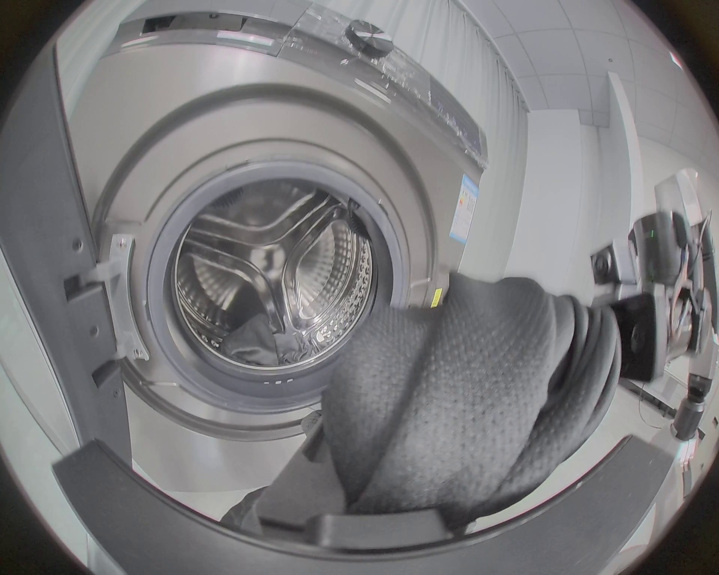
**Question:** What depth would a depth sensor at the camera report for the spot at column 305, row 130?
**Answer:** approx. 15.6cm

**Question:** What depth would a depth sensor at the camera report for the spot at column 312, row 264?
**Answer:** approx. 52.1cm

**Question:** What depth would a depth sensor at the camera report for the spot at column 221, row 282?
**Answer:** approx. 41.1cm

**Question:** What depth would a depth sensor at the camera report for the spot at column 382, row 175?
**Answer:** approx. 21.4cm

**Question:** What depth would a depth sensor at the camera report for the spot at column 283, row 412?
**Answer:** approx. 25.6cm

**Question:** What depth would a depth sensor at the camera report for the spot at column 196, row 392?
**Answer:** approx. 17.9cm

